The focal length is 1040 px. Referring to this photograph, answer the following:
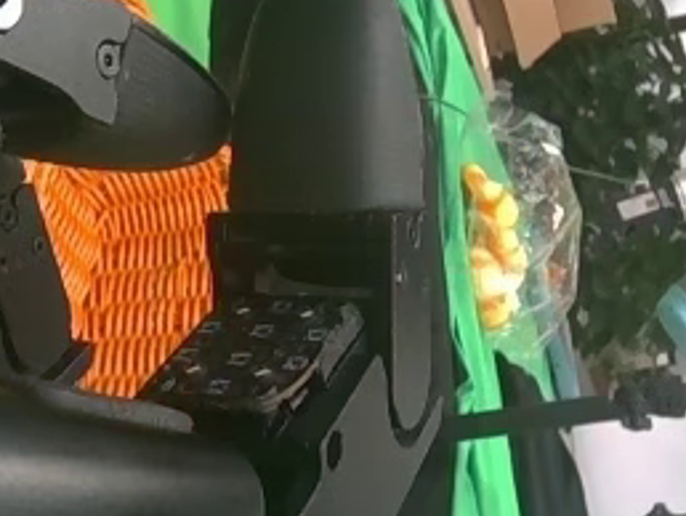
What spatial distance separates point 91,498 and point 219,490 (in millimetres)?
16

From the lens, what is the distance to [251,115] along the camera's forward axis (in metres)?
0.156

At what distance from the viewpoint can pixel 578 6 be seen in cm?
276.0

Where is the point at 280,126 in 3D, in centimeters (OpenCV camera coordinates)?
(-0.9, -1.9, 15.2)

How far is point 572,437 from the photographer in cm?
178.1

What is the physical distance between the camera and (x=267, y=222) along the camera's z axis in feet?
0.497

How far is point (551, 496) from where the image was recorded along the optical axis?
131.2 centimetres

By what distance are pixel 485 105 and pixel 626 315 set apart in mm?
3411

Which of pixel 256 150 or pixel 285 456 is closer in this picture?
pixel 285 456

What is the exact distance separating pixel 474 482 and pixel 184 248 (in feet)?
1.769

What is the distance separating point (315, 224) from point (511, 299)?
1117 millimetres

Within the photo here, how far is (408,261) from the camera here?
14.8cm

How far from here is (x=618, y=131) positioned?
16.065 feet

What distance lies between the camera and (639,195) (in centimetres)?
136.5

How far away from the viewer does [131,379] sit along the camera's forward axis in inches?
20.24

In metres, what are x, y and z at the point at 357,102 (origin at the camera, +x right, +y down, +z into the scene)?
(0.002, -0.022, 0.147)

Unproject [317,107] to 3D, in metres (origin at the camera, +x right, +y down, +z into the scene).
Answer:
(-0.004, -0.022, 0.149)

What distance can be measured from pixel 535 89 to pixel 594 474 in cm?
333.1

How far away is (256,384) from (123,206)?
1.538 ft
